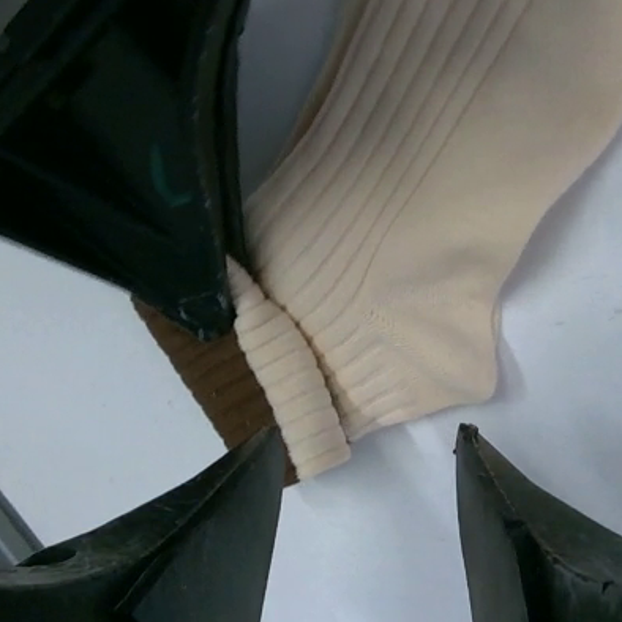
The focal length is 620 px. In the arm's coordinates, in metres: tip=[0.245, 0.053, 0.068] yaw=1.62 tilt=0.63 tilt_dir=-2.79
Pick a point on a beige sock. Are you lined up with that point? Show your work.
Beige sock: pixel (472, 101)
Where the gripper would land if lowered vertically: (408, 381)
Gap right in the image: about 0.017 m
Gap up in the image: about 0.082 m
Image right, in the arm's axes = (cos(yaw), sin(yaw)) = (cos(1.62), sin(1.62)) = (-0.049, 0.999)
Image up, in the arm's axes = (-sin(yaw), cos(yaw)) = (-0.999, -0.049)
Move = gap right * image right + gap up * image up = 0.017 * (-0.049, 0.999) + 0.082 * (-0.999, -0.049) = (-0.083, 0.013) m
Goal = tip + move = (0.245, 0.053) + (-0.083, 0.013) = (0.162, 0.066) m
Length of the move = sqrt((-0.083)^2 + 0.013^2) = 0.084 m
Lined up (within 0.02 m)? 0.084 >= 0.02, so no
